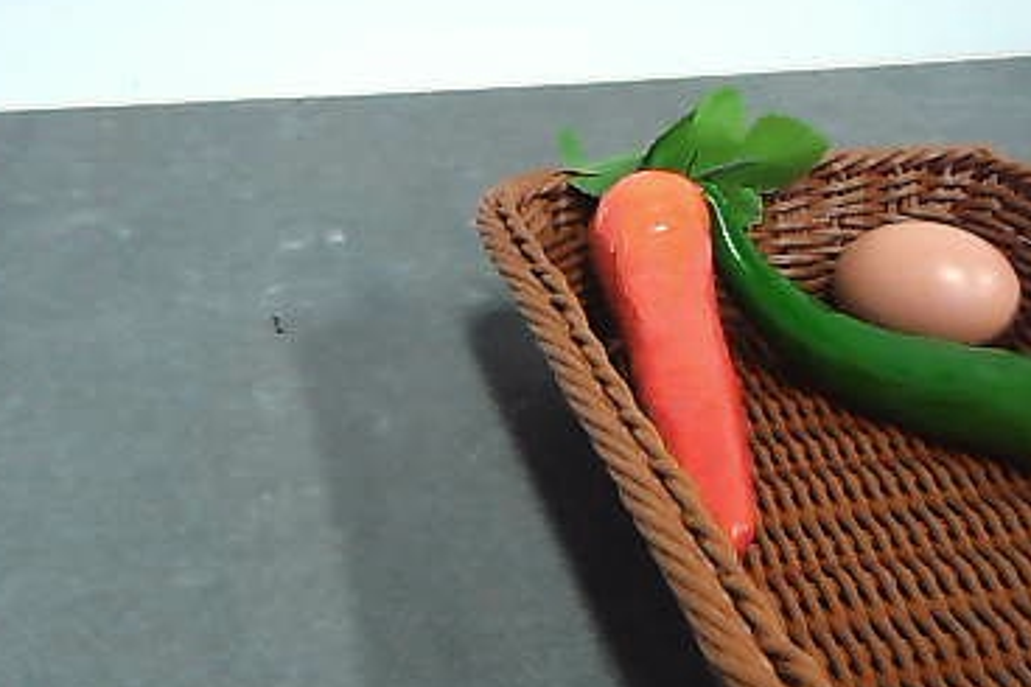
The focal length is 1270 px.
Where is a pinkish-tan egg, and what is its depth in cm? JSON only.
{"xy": [931, 279], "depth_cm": 40.6}
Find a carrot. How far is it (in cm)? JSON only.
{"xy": [651, 231], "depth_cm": 38.3}
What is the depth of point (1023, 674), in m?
0.30
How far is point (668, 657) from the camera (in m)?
0.32
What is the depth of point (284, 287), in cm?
50.5
